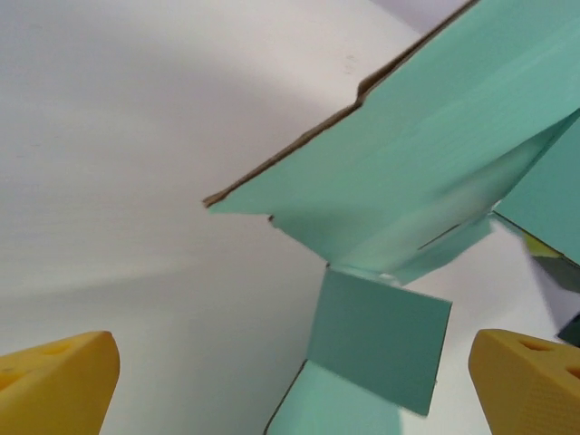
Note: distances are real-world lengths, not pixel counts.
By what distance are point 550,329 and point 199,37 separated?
0.661 m

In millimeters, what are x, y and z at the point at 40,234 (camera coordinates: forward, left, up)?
(163, 114, -8)

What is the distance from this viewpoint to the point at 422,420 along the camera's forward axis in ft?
0.950

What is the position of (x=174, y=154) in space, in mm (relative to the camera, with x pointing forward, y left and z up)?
(223, 71, 40)

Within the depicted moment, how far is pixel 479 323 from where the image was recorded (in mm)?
416

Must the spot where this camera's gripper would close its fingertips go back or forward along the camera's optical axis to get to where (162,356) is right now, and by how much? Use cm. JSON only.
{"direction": "forward", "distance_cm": 8.6}

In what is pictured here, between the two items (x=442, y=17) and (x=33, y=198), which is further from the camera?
(x=442, y=17)

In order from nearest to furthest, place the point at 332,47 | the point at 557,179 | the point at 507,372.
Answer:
the point at 507,372 < the point at 557,179 < the point at 332,47

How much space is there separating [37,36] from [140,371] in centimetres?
18.6

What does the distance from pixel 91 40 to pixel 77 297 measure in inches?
6.02

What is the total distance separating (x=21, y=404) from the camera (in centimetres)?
6.2

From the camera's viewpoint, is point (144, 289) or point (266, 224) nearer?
point (144, 289)

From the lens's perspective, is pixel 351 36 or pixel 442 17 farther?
pixel 442 17

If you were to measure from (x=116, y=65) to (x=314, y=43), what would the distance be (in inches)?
9.20

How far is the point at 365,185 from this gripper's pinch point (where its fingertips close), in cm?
5.0

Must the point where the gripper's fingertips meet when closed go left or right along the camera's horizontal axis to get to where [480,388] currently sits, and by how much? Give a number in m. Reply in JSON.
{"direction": "right", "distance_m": 0.047}

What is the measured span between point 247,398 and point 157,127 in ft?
0.561

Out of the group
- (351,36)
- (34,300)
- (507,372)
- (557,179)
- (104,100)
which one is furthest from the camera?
(351,36)

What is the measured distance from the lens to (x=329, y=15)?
0.426 metres

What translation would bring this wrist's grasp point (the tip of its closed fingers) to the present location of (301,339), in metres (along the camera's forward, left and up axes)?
(0.147, -0.008, -0.048)

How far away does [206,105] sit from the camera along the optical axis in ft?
0.833

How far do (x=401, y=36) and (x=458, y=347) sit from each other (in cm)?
46.5

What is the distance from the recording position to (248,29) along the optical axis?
31.5 cm

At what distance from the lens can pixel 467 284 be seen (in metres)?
0.428

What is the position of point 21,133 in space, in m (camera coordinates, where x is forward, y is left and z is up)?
(0.171, 0.129, 0.041)

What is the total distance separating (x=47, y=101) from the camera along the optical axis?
0.184 meters

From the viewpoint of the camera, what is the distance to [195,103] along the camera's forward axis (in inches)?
9.76
